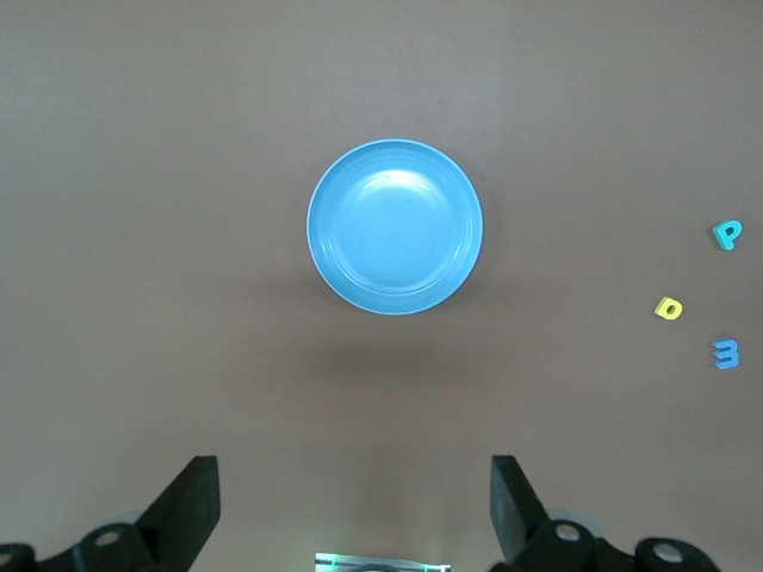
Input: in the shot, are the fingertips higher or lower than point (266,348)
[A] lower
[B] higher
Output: A
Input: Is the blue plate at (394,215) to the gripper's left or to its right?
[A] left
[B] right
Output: B
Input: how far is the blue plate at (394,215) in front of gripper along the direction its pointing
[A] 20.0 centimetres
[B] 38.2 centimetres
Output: B
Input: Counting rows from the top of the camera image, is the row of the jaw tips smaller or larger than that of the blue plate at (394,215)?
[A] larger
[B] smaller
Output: A
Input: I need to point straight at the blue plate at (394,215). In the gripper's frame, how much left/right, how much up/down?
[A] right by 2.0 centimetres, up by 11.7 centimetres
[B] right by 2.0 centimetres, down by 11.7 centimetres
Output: A
